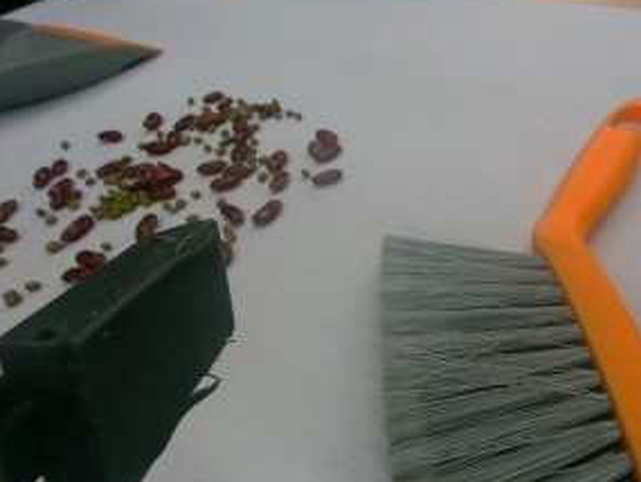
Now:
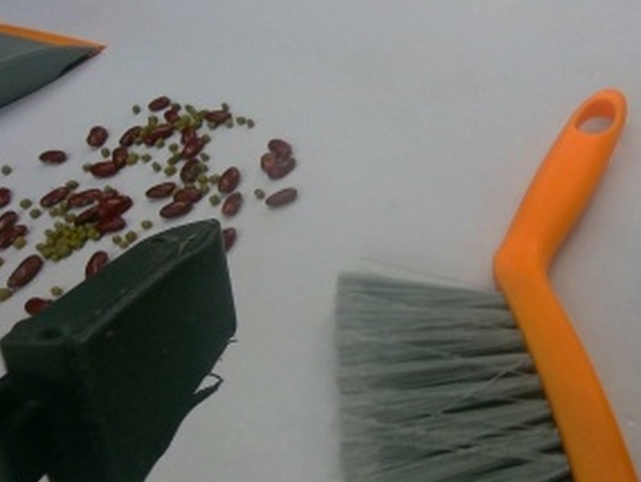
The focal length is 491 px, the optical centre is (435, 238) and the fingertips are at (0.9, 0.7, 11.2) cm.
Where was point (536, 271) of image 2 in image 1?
[574, 238]
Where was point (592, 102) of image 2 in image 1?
[626, 106]
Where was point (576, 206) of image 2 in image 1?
[612, 191]
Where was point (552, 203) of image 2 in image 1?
[589, 185]
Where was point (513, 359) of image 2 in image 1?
[555, 310]
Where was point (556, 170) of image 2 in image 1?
[593, 158]
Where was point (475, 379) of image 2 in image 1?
[518, 328]
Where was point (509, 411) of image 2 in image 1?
[553, 353]
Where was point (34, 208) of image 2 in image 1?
[90, 177]
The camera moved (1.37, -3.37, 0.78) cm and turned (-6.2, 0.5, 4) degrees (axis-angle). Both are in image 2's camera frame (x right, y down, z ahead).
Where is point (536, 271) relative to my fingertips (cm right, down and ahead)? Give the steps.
In image 1: (574, 238)
Lens distortion: small
With the camera's turn undone = (574, 238) rotated by (6.2, -0.5, -4) degrees = (568, 175)
Shift in y = 175 - 271 = -96 px
Pixels from centre = 175 - 238 = -63 px
Depth = (focal length × move down - pixels from centre × move ahead) / shift = (491 × (-3.37) - (-63) × 0.78) / (-96) = (-1654.67 - (-49.14)) / (-96) = -1605.53 / (-96) = 16.7 cm
Right of the camera = (x - centre x) × depth / focal length = (536 - 435) × 16.7 / 491 = 3.4 cm
Down from the camera = (y - centre y) × depth / focal length = (271 - 238) × 16.7 / 491 = 1.1 cm
From the fingertips = (right, down, depth) - fingertips = (3.4, 1.1, 16.7) - (0.9, 0.7, 11.2) = (2.5, 0.4, 5.5) cm
Between the fingers? no
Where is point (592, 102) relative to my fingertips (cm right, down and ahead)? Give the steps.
In image 1: (626, 106)
Lens distortion: small
With the camera's turn undone = (626, 106) rotated by (6.2, -0.5, -4) degrees = (616, 34)
Shift in y = 34 - 102 = -68 px
Pixels from centre = 34 - 238 = -204 px
Depth = (focal length × move down - pixels from centre × move ahead) / shift = (491 × (-3.37) - (-204) × 0.78) / (-68) = (-1654.67 - (-159.12)) / (-68) = -1495.55 / (-68) = 22.0 cm
Right of the camera = (x - centre x) × depth / focal length = (592 - 435) × 22.0 / 491 = 7.0 cm
Down from the camera = (y - centre y) × depth / focal length = (102 - 238) × 22.0 / 491 = -6.1 cm
From the fingertips = (right, down, depth) - fingertips = (7.0, -6.1, 22.0) - (0.9, 0.7, 11.2) = (6.1, -6.8, 10.8) cm
Between the fingers? no
